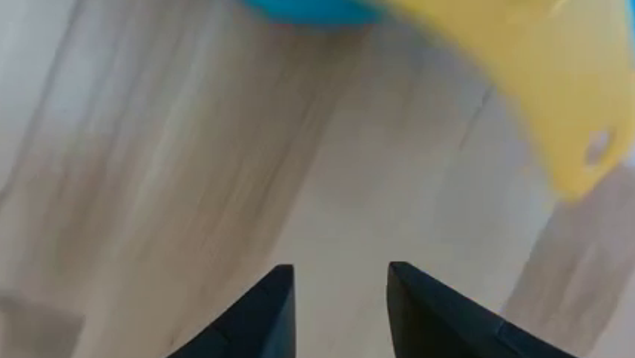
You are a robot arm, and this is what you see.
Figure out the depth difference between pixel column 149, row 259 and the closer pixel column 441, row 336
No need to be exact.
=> 68 mm.
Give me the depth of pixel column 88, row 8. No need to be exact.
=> 128 mm.
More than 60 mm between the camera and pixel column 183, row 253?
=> Yes.
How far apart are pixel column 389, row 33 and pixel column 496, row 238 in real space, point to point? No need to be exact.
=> 82 mm.
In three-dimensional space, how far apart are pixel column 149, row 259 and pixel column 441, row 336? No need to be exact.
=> 98 mm.
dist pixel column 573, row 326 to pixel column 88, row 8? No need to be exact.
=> 202 mm.
